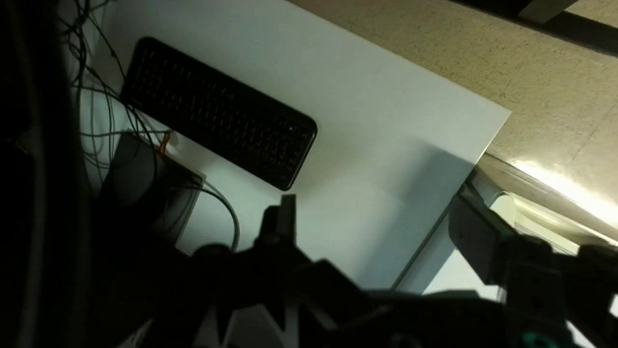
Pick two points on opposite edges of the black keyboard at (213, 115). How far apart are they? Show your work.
Physical size: about 16.3 cm
Opposite edges: (199, 144), (232, 78)
Apparent size = sqrt((232 - 199)^2 + (144 - 78)^2) = 74 px
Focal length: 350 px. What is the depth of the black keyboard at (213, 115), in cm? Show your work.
Depth = focal length * physical size / apparent size = 350 * 16.3 / 74 = 77.1 cm
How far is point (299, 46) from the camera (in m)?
0.70
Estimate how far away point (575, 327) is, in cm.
11.9
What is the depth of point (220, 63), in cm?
76.0
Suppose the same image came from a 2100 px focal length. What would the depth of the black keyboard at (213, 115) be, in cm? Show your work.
Depth = focal length * physical size / apparent size = 2100 * 16.3 / 74 = 462.6 cm
